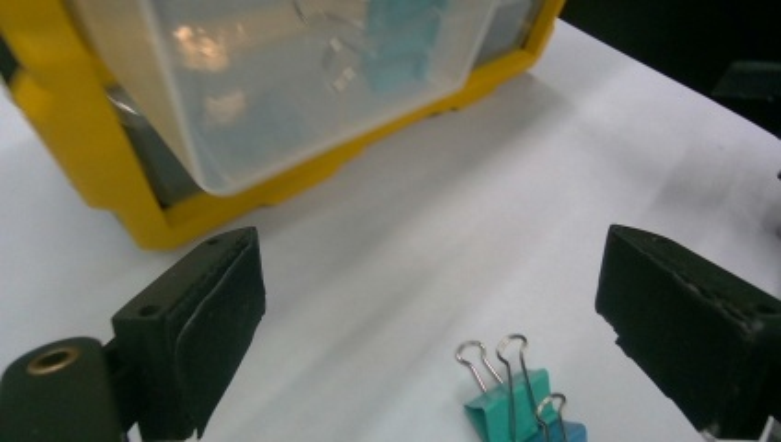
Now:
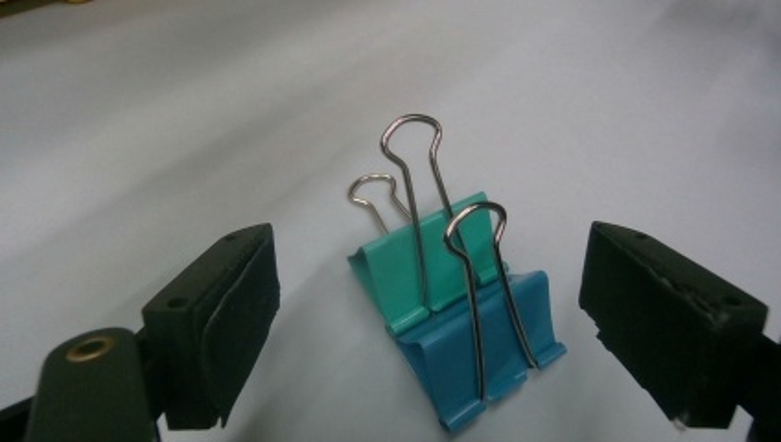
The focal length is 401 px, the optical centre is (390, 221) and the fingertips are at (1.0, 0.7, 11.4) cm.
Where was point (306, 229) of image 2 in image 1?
[433, 380]
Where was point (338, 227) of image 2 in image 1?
[452, 379]
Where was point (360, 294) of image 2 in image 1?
[470, 428]
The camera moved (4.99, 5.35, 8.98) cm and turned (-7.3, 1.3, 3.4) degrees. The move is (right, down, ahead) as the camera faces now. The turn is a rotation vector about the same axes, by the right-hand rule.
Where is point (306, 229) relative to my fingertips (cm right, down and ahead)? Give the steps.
In image 1: (433, 380)
Lens distortion: small
With the camera's turn undone = (433, 380) rotated by (7.3, -1.3, -3.4) degrees = (430, 321)
Parallax in x = 430 - 306 = 124 px
Pixels from centre = 430 - 390 = 40 px
Depth = (focal length * move right - pixels from centre * move ahead) / parallax = (401 * 4.99 - 40 * 8.98) / 124 = (2000.99 - 359.2) / 124 = 1641.79 / 124 = 13.2 cm
Right of the camera = (x - centre x) * depth / focal length = (306 - 390) * 13.2 / 401 = -2.8 cm
Down from the camera = (y - centre y) * depth / focal length = (229 - 221) * 13.2 / 401 = 0.3 cm
Offset = (right, down, depth) - fingertips = (-2.8, 0.3, 13.2) - (1.0, 0.7, 11.4) = (-3.8, -0.4, 1.8) cm
Between the fingers? no
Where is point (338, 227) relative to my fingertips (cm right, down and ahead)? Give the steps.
In image 1: (452, 379)
Lens distortion: small
With the camera's turn undone = (452, 379) rotated by (7.3, -1.3, -3.4) degrees = (448, 319)
Parallax in x = 448 - 338 = 110 px
Pixels from centre = 448 - 390 = 58 px
Depth = (focal length * move right - pixels from centre * move ahead) / parallax = (401 * 4.99 - 58 * 8.98) / 110 = (2000.99 - 520.84) / 110 = 1480.15 / 110 = 13.5 cm
Right of the camera = (x - centre x) * depth / focal length = (338 - 390) * 13.5 / 401 = -1.8 cm
Down from the camera = (y - centre y) * depth / focal length = (227 - 221) * 13.5 / 401 = 0.2 cm
Offset = (right, down, depth) - fingertips = (-1.8, 0.2, 13.5) - (1.0, 0.7, 11.4) = (-2.8, -0.5, 2.1) cm
Between the fingers? no
